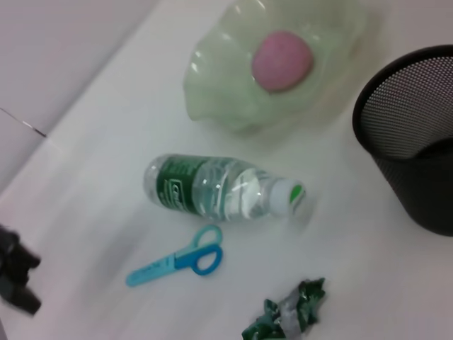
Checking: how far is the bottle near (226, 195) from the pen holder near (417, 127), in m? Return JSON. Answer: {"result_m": 0.160}
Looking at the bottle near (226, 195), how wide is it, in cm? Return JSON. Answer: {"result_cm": 5.8}
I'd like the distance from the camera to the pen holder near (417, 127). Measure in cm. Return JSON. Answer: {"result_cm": 30.7}
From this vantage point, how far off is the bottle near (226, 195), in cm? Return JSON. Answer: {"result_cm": 37.2}
